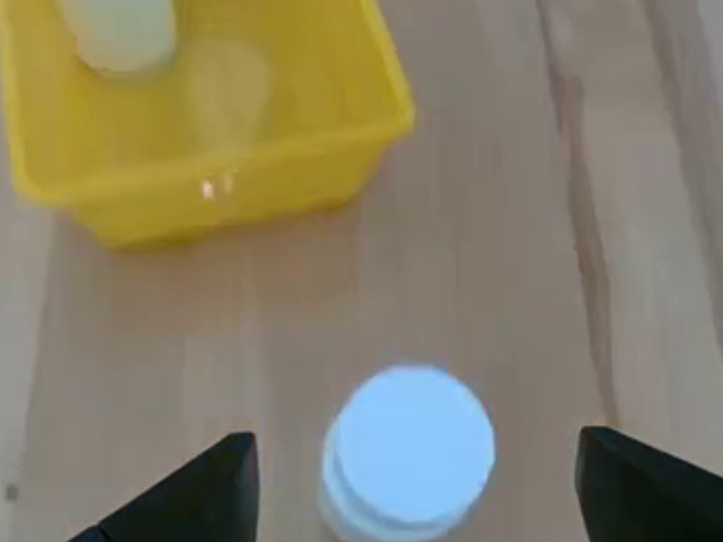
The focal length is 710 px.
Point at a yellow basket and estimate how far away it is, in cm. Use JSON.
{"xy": [282, 60], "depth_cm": 28.4}
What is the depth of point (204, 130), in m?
0.270
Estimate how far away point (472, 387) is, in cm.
24.1
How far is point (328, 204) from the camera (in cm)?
25.9
